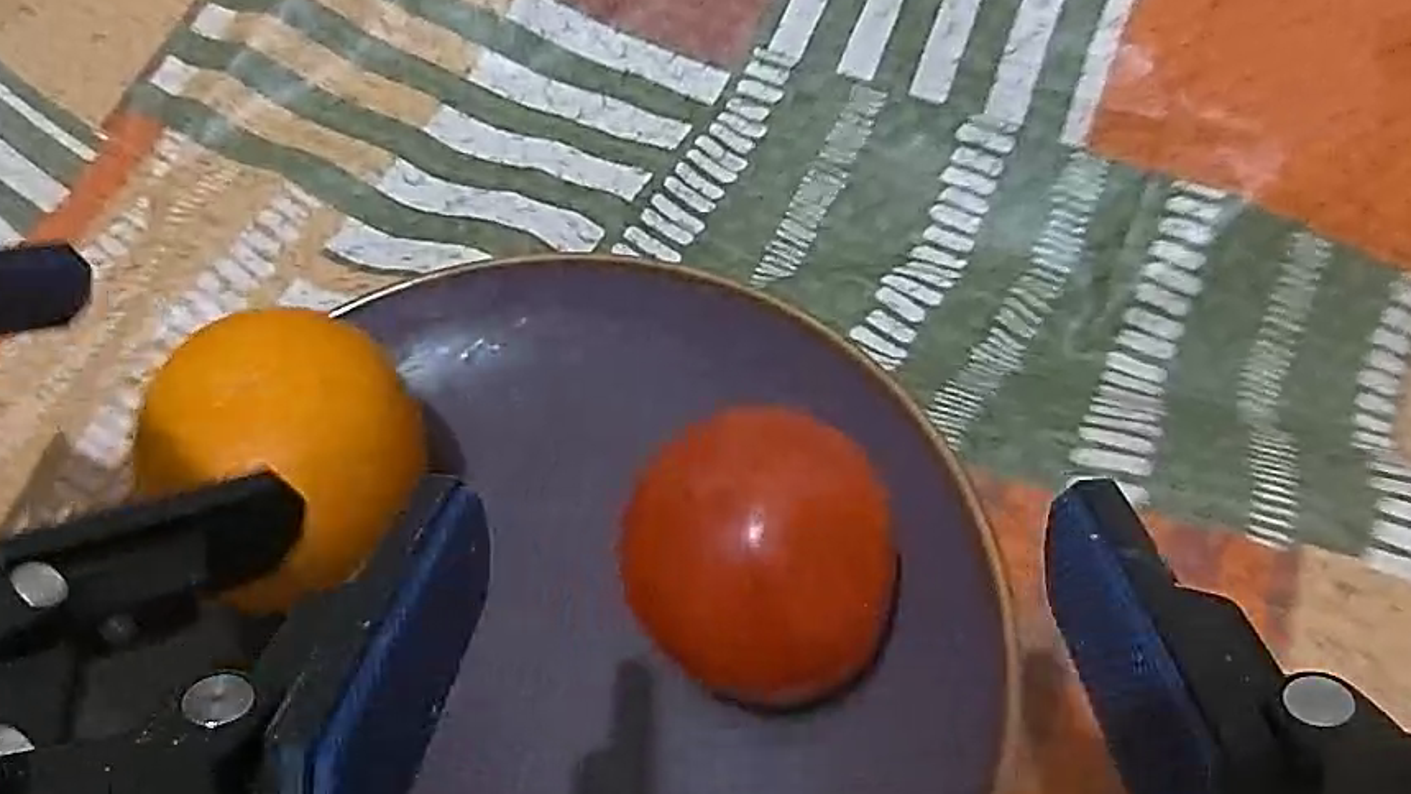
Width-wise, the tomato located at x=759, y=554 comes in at 4.5 centimeters.
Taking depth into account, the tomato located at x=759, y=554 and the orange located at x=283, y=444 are 8.9 centimeters apart.
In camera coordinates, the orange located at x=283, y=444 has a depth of 16.9 centimeters.
